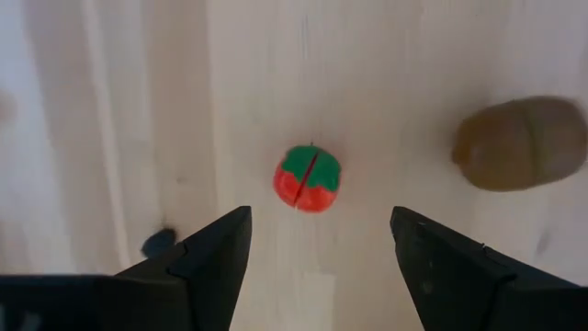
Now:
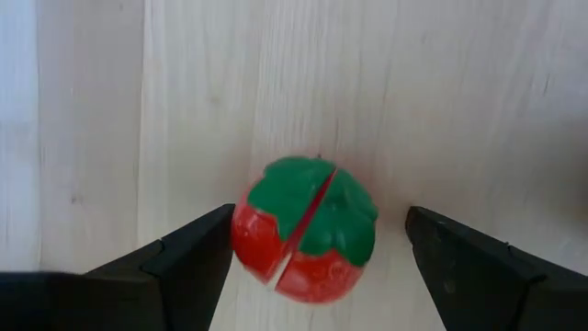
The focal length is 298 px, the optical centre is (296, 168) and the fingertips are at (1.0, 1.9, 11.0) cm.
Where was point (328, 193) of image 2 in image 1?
[316, 163]
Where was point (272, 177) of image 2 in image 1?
[290, 156]
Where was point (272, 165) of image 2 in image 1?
[289, 150]
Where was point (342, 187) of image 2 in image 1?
[322, 160]
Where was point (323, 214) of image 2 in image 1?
[314, 173]
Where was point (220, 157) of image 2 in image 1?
[260, 149]
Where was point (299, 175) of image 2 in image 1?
[302, 155]
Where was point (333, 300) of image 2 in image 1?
[325, 210]
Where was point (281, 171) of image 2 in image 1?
[294, 153]
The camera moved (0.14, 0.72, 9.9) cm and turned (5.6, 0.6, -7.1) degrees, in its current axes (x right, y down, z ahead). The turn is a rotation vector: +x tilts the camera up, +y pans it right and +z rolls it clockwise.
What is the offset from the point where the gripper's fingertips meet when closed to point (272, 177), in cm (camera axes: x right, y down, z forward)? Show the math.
Match in image 1: (290, 156)
Lens distortion: small
Without the rotation = (290, 156) rotated by (-5.6, -0.6, 7.1) degrees = (287, 184)
Parallax in x = 287 - 272 = 15 px
Pixels from centre = 287 - 296 = -9 px
Depth = (focal length * move right - pixels from centre * move ahead) / parallax = (298 * 0.14 - (-9) * 9.9) / 15 = (41.72 - (-89.1)) / 15 = 130.82 / 15 = 8.7 cm
Right of the camera = (x - centre x) * depth / focal length = (272 - 296) * 8.7 / 298 = -0.7 cm
Down from the camera = (y - centre y) * depth / focal length = (177 - 168) * 8.7 / 298 = 0.3 cm
Offset = (right, down, depth) - fingertips = (-0.7, 0.3, 8.7) - (1.0, 1.9, 11.0) = (-1.7, -1.6, -2.3) cm
Between the fingers? no
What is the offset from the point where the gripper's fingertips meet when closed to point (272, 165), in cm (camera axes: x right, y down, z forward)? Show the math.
Match in image 1: (289, 150)
Lens distortion: small, but there's too little parallax to triangulate reliably
Depth: about 10.1 cm
Right of the camera = (x - centre x) * depth / focal length = (272 - 296) * 10.1 / 298 = -0.8 cm
Down from the camera = (y - centre y) * depth / focal length = (165 - 168) * 10.1 / 298 = -0.1 cm
Offset = (right, down, depth) - fingertips = (-0.8, -0.1, 10.1) - (1.0, 1.9, 11.0) = (-1.8, -2.0, -0.9) cm
Between the fingers? no
